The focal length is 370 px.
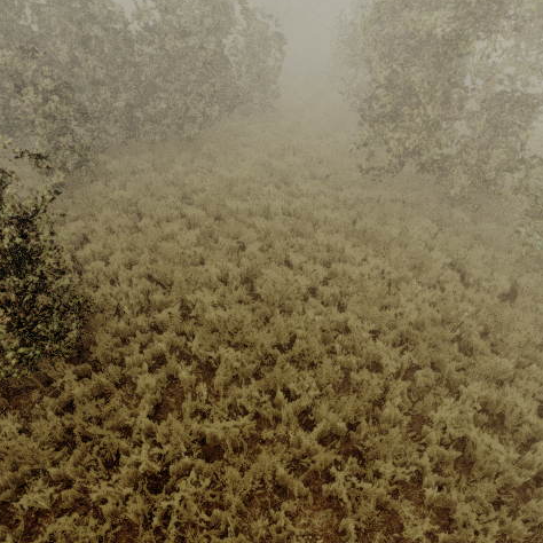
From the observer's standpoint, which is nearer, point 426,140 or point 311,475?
point 311,475

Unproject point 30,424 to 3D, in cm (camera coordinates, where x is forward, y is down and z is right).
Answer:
(532, 223, -346)

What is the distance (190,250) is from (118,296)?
6.07 ft

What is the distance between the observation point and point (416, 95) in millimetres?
9330

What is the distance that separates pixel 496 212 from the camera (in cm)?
1032

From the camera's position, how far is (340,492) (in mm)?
4469

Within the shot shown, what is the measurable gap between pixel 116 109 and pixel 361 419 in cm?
1191

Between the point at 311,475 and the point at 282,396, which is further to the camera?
the point at 282,396

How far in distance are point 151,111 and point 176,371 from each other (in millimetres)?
9842

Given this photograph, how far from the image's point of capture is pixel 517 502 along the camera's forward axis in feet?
14.4

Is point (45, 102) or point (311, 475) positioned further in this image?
point (45, 102)

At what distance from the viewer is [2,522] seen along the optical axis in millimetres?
4369

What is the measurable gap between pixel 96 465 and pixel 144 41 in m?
13.5

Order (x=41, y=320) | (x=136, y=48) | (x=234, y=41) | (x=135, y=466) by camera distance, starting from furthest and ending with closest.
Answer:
(x=234, y=41)
(x=136, y=48)
(x=41, y=320)
(x=135, y=466)

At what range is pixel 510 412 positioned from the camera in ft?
17.6

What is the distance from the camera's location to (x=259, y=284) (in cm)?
784

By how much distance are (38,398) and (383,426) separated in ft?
17.4

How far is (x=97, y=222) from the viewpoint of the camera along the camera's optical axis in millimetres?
9422

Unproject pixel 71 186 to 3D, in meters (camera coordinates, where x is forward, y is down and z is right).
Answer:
(10.91, -2.31, -5.55)

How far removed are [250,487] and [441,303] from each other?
4899 millimetres

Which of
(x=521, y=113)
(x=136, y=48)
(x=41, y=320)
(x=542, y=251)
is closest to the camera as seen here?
(x=41, y=320)

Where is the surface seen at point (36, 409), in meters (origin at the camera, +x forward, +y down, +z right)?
(5.53, 2.09, -3.50)

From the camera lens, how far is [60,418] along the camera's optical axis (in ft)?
17.0
